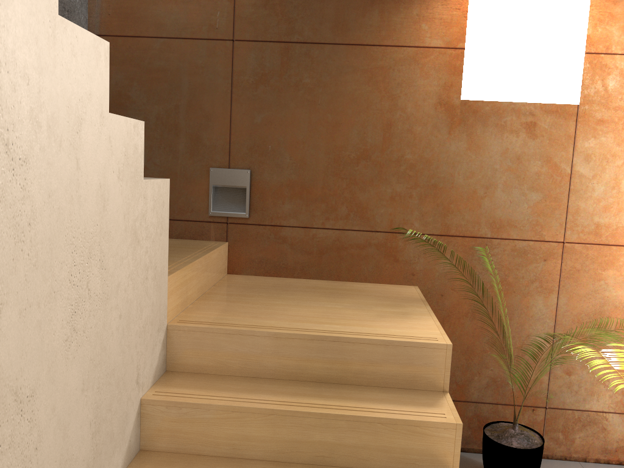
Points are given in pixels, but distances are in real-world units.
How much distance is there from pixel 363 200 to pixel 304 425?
4.70 ft

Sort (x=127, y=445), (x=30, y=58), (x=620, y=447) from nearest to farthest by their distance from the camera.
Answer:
(x=30, y=58), (x=127, y=445), (x=620, y=447)

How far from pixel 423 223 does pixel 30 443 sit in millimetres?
2176

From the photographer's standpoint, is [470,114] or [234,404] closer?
[234,404]

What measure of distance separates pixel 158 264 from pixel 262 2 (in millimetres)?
1643

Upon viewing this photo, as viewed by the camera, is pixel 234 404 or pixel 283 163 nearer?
pixel 234 404

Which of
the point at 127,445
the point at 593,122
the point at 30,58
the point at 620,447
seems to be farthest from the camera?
the point at 620,447

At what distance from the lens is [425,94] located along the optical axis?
2821 mm

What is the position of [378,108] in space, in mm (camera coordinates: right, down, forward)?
(348, -662, 2844)

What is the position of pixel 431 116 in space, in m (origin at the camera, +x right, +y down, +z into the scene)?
(0.63, -0.61, 2.83)

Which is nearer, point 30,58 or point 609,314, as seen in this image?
point 30,58

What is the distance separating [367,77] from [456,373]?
1670 mm

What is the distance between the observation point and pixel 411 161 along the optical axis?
2865 mm

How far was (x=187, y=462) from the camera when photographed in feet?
5.72

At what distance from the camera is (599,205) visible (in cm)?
282

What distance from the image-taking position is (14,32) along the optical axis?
3.34 feet

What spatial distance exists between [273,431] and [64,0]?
228 centimetres

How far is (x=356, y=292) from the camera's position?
2.72m

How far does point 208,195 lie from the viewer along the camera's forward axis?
117 inches

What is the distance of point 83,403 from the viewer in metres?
1.38

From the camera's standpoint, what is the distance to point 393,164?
2.87 meters

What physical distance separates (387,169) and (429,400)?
4.44 feet

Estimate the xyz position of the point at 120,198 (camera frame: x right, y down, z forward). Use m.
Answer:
(-0.54, -0.10, 1.54)
